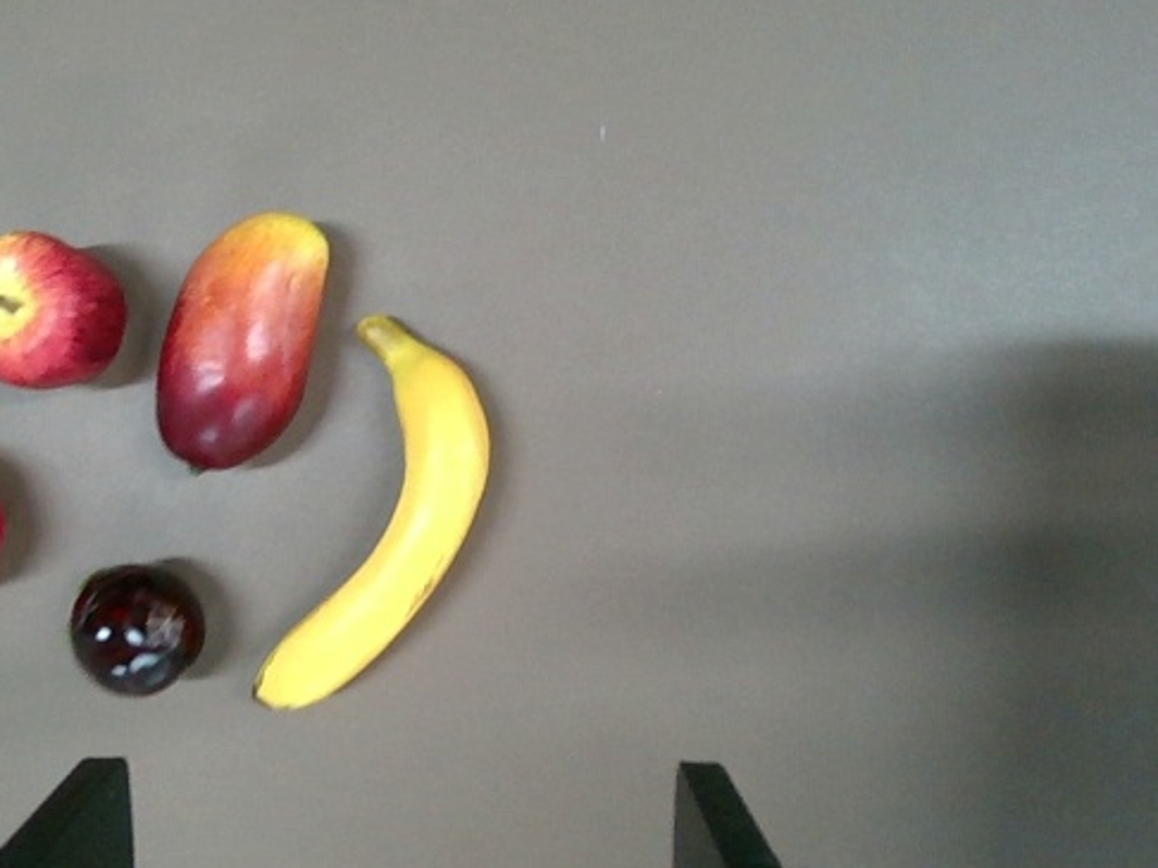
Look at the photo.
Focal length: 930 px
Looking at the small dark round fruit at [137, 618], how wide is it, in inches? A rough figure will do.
around 2 inches
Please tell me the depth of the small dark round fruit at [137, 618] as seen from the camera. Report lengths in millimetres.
around 415 millimetres
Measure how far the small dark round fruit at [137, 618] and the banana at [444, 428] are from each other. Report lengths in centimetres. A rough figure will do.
around 16 centimetres
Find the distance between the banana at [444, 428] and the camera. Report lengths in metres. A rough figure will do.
around 0.41 metres
